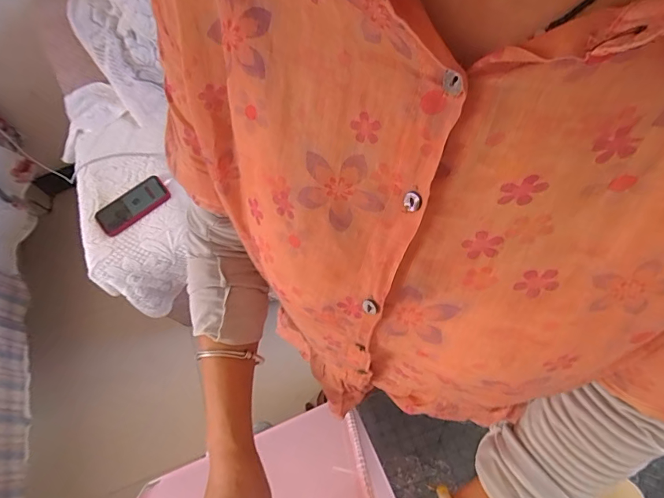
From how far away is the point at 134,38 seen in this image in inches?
43.11

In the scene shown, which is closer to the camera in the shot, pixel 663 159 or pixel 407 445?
pixel 663 159

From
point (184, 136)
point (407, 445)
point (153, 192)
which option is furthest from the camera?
point (153, 192)

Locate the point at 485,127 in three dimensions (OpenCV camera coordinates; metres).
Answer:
(0.063, -0.050, 0.161)

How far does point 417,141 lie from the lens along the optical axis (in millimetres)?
177

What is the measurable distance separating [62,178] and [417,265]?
1916 mm

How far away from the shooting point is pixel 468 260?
19.6 centimetres

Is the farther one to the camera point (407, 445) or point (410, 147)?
point (407, 445)

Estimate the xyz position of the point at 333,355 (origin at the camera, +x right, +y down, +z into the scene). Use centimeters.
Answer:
(0.1, 8.8, 33.2)

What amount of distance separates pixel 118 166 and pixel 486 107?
1.071m

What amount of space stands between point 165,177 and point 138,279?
0.253m

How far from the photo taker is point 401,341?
246mm

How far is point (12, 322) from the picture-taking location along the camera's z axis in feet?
3.857

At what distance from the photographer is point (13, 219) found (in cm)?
130.9

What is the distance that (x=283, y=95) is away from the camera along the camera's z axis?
7.98 inches

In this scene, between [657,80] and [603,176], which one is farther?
[603,176]

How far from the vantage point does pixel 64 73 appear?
1119 millimetres

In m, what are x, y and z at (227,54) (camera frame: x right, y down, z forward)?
(-0.053, -0.099, 0.207)

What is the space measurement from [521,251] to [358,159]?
0.090 m

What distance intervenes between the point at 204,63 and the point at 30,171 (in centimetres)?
153.2

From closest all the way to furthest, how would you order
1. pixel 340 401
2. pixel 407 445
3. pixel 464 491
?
1. pixel 464 491
2. pixel 340 401
3. pixel 407 445

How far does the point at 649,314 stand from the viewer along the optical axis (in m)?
0.178

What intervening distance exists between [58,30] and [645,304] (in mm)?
1444
